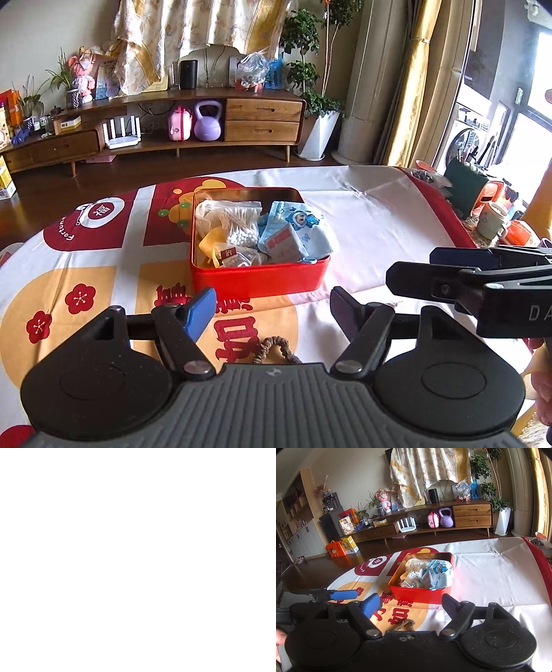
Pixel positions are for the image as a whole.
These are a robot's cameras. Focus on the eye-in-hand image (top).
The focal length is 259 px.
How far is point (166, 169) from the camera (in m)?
1.514
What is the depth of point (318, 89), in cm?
161.1
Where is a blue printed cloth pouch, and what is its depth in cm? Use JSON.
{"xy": [303, 220], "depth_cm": 35.2}
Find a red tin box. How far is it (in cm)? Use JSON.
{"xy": [259, 279], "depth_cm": 31.2}
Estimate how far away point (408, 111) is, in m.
1.401
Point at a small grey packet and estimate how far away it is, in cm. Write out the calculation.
Pixel: (284, 242)
Endpoints: (274, 232), (292, 262)
Apparent span = √((292 - 274)² + (262 - 232)²) = 35 px
Actual span ≈ 4.5 cm
Distance = focal length · actual span / apparent span = 259 · 4.5 / 35 = 33.3 cm
